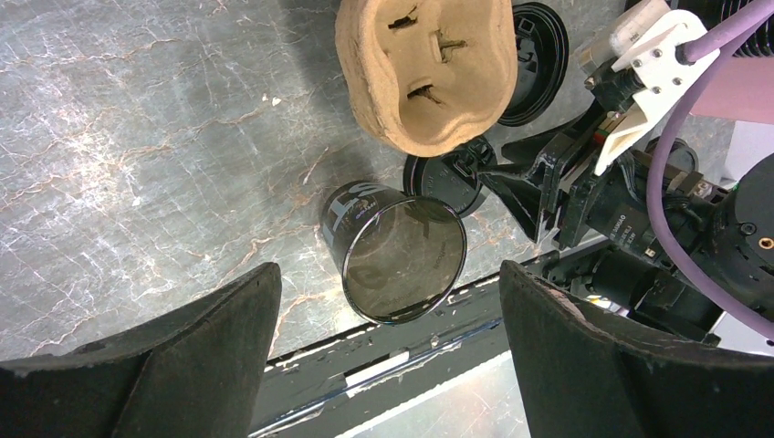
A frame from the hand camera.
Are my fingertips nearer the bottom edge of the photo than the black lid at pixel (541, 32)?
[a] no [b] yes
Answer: b
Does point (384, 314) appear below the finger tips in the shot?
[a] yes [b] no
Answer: a
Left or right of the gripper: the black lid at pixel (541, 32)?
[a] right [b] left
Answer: a
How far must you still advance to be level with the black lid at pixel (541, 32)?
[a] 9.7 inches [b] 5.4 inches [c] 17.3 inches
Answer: a
